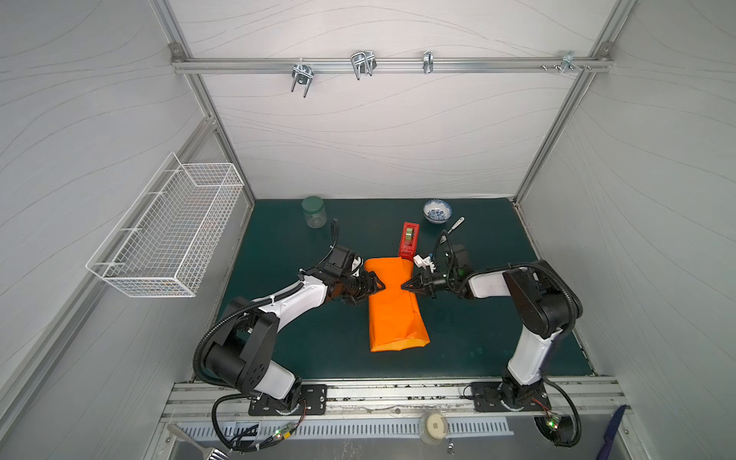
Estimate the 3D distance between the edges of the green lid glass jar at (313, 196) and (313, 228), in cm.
13.7
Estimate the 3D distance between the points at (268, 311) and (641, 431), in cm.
97.1
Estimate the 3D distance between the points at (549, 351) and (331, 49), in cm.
93.8
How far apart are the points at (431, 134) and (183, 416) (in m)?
1.130
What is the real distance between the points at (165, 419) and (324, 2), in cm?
116.1
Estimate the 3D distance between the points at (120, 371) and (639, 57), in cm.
144.3
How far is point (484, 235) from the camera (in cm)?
112.1
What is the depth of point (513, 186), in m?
1.249
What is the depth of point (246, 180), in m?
1.177
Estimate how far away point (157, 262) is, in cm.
66.4
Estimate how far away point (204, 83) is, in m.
0.885
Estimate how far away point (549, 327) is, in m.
0.503
